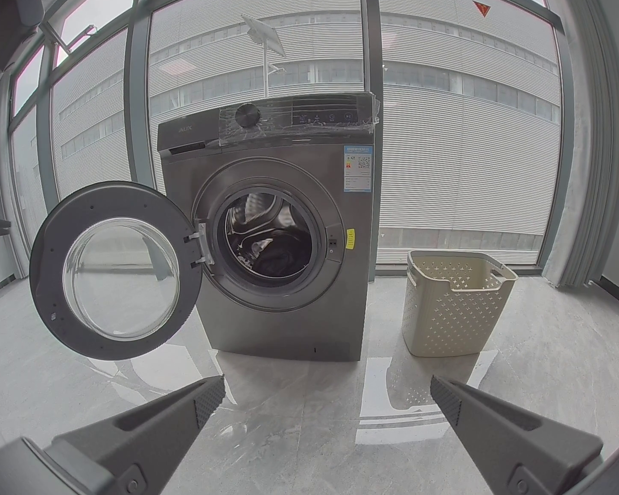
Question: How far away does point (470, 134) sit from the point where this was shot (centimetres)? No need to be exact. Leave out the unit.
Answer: 103

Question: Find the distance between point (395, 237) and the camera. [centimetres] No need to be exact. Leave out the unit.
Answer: 132

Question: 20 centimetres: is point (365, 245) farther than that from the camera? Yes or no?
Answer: Yes.

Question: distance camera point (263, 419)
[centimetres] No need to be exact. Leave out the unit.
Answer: 54

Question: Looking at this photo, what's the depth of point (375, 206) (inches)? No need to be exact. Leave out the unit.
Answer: 45

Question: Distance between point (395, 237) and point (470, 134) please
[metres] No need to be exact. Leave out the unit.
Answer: 0.78

